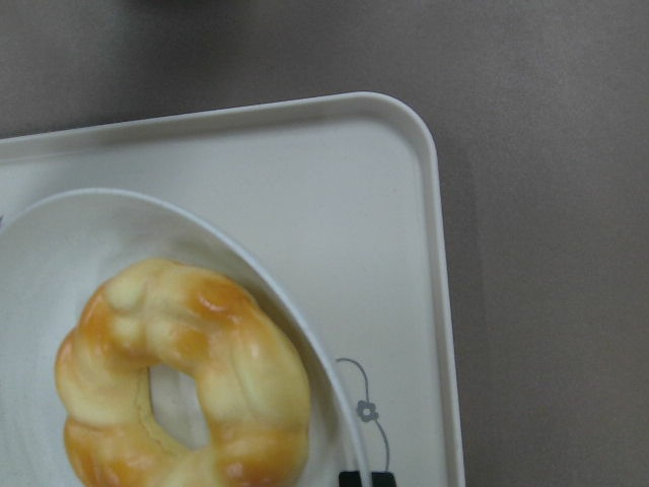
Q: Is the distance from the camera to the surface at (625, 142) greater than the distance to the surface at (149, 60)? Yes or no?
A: no
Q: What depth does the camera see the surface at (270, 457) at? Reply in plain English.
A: Estimated at 6.1 inches.
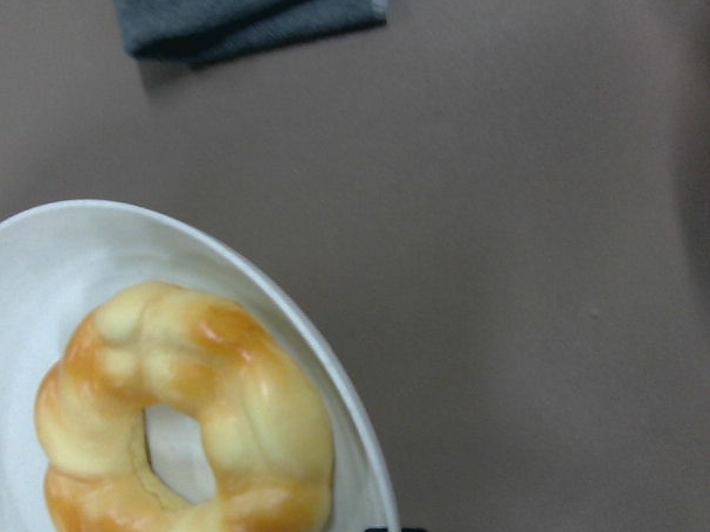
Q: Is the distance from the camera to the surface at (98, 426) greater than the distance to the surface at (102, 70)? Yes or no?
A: no
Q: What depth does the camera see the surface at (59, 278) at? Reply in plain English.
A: Estimated at 8.1 inches.
